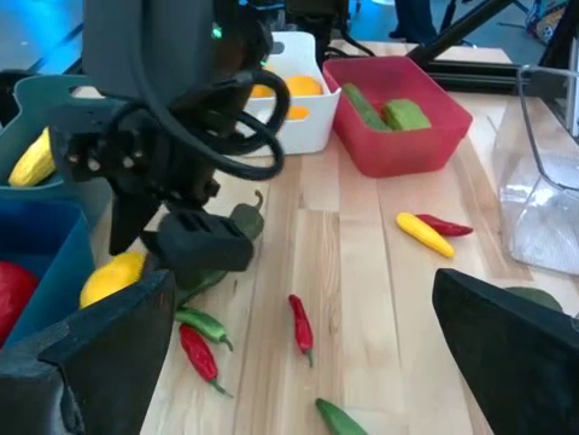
Where does the small red chili @ 451,230 sit laterally compared with the fingertips? A rough figure will do. Tell me briefly.
=> Around 17cm right.
If we only count the gripper's forward direction, how far is the yellow fruit @ 33,168 from the fingertips? A rough figure will do. Tell me briefly.
=> The yellow fruit @ 33,168 is 32cm ahead.
Which way is the yellow fruit @ 33,168, left or right of the gripper jaws? Tell me briefly.
=> That's left.
Is the small red chili @ 451,230 beyond where the jaws end up after a 15cm advance along their pointing direction?
=> yes
